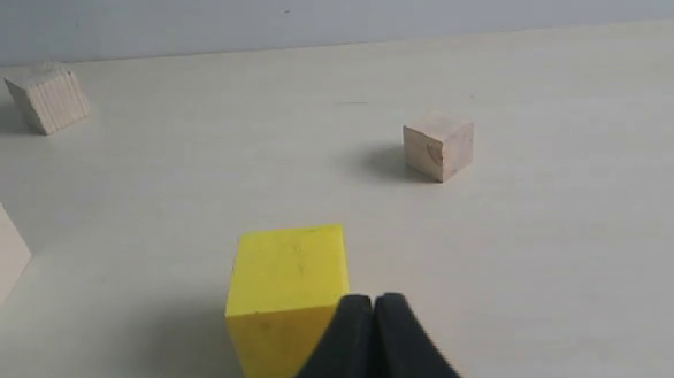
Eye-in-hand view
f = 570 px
- Quick one: lateral offset from the jaws to the tiny pale wood cube at (16,261)? No need to be exact. Spell it out.
- two hundred forty-five millimetres left
- Tell me how much farther the gripper must advance to line up with the tiny pale wood cube at (16,261). No need to be exact. Spell it out.
- two hundred sixty-one millimetres
- From the tips of the fingers, how far forward along the approach axis is the smaller pale wood cube at (438,143)? No need to be exact. Spell it out.
- three hundred five millimetres
- How far away along the pointing direction is the yellow cube at (290,272) from the gripper fingertips? No need to be exact. Spell it out.
- one hundred sixty-five millimetres
- Which side of the fingers is the smaller pale wood cube at (438,143) on, and how far over? No need to be exact. Spell it out.
- fifty-seven millimetres right
- Is the yellow cube at (290,272) right of the gripper or left of it?
- left
